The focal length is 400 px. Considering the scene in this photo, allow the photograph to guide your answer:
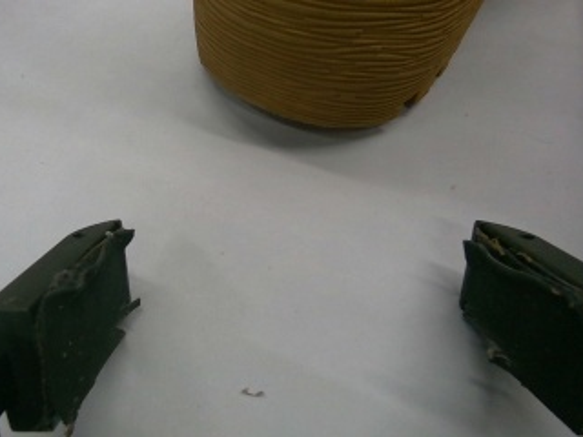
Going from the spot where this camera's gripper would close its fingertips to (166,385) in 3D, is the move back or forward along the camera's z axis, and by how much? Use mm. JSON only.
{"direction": "back", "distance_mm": 23}

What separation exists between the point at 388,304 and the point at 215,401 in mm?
49

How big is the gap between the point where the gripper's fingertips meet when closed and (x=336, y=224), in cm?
1.4

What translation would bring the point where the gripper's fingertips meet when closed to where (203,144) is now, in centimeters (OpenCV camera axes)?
(-2.8, -3.0, 1.4)

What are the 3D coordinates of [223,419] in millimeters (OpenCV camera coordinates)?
(-15, 45, 87)

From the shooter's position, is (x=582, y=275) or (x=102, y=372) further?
(x=102, y=372)

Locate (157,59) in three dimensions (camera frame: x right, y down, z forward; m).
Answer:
(-0.051, -0.061, 0.147)

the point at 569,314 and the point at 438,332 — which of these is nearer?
the point at 569,314

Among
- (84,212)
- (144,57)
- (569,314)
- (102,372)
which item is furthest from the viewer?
(144,57)

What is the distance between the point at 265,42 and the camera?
0.11 metres

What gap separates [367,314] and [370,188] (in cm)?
3.9

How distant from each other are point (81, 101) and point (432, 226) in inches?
4.88

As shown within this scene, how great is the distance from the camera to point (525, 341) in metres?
0.07

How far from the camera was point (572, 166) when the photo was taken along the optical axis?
0.13 metres

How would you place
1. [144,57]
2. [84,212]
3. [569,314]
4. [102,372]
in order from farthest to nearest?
[144,57], [84,212], [102,372], [569,314]

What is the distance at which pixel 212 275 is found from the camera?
10.4 cm

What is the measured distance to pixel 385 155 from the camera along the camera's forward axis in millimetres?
129

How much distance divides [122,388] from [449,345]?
0.08 meters

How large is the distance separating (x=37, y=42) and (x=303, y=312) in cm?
14.9

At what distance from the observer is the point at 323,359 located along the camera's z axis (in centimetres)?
9.5

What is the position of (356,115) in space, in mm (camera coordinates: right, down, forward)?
(19, -31, 121)

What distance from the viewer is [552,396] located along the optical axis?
69 mm

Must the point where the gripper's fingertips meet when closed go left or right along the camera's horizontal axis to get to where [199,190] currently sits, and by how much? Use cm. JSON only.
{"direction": "left", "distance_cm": 2.7}

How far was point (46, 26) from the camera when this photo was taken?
0.15 m

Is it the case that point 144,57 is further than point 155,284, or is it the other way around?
point 144,57

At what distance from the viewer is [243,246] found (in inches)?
4.30

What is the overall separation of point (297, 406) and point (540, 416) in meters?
0.05
